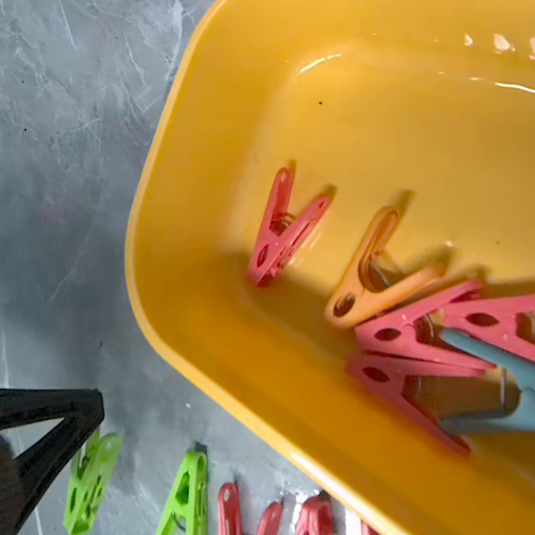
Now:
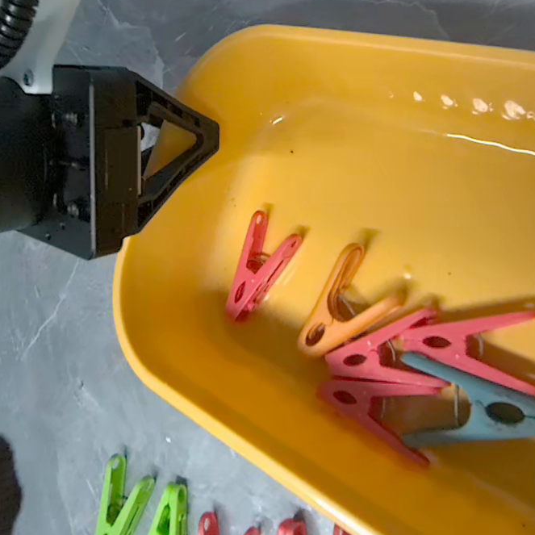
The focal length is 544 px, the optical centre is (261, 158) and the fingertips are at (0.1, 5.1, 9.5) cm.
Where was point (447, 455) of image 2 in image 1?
[490, 444]
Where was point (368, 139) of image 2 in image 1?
[406, 88]
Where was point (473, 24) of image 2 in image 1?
out of view
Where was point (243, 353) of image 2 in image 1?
[266, 321]
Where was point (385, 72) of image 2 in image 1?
[427, 9]
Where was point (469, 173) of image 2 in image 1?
[524, 128]
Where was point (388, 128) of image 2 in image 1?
[430, 76]
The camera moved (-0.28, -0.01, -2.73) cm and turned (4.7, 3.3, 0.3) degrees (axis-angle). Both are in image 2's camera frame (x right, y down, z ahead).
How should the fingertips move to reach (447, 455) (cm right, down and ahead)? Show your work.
In image 1: (490, 444)
Lens distortion: small
Corrected for the turn = (490, 444) rotated by (-4.7, -3.3, -0.3) degrees = (465, 495)
Shift in y = 495 - 455 = 40 px
Pixels from centre = 495 - 158 = 337 px
Depth = (focal length · move down - pixels from centre · move ahead) / shift = (544 · (-0.01) - 337 · (-2.73)) / 40 = (-5.44 - (-920.01)) / 40 = 914.57 / 40 = 22.9 cm
Right of the camera ≈ 7.8 cm
Down from the camera ≈ 11.7 cm
Offset = (right, down, depth) - fingertips = (7.8, 11.7, 22.9) - (0.1, 5.1, 9.5) = (7.7, 6.6, 13.4) cm
Between the fingers? no
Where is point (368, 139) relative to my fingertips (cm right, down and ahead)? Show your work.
In image 1: (406, 88)
Lens distortion: small
Corrected for the turn = (406, 88) rotated by (-4.7, -3.3, -0.3) degrees = (372, 133)
Shift in y = 133 - 139 = -6 px, too small to triangulate
Estimated depth ≈ 28.3 cm
Right of the camera = (x - centre x) · depth / focal length = (368 - 261) · 28.3 / 544 = 5.6 cm
Down from the camera = (y - centre y) · depth / focal length = (139 - 158) · 28.3 / 544 = -1.0 cm
Offset = (right, down, depth) - fingertips = (5.6, -1.0, 28.3) - (0.1, 5.1, 9.5) = (5.5, -6.1, 18.8) cm
Between the fingers? no
